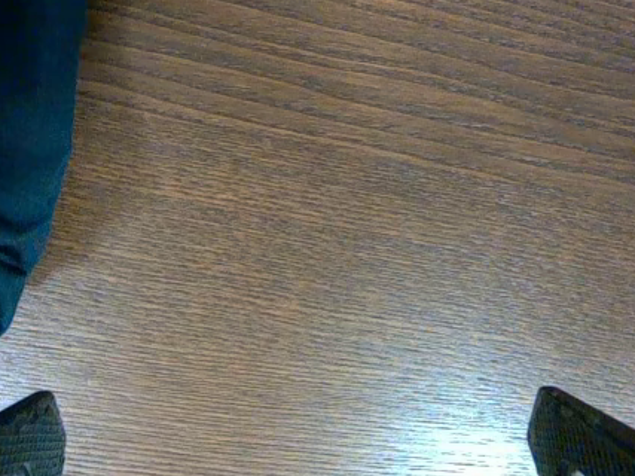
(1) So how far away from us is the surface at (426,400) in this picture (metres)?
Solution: 0.173 meters
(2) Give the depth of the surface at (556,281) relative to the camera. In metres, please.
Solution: 0.168 meters
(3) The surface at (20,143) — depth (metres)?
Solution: 0.124 meters
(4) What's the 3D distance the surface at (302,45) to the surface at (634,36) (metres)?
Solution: 0.104 meters
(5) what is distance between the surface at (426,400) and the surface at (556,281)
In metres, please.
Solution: 0.061 meters
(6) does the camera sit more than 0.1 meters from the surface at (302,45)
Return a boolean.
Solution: true
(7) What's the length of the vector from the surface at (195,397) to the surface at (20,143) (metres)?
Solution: 0.098 meters
